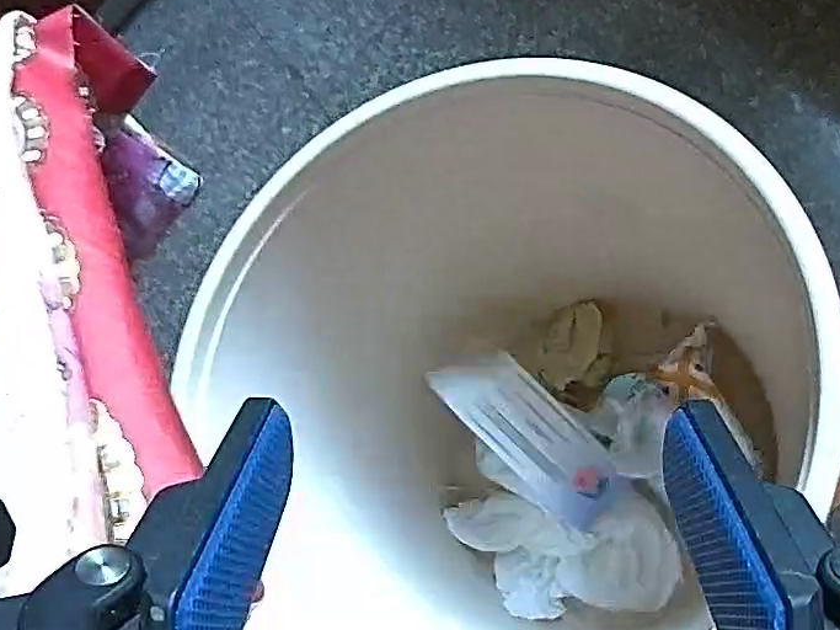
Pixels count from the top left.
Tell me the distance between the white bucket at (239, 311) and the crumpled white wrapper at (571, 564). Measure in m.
0.249 meters

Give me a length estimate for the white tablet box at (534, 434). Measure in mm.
123 millimeters

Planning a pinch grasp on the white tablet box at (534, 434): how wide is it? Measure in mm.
51 millimeters

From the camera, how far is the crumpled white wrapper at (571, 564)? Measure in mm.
422 millimeters

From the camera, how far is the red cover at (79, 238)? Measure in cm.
29.9 centimeters

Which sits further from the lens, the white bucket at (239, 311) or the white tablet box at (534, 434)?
the white tablet box

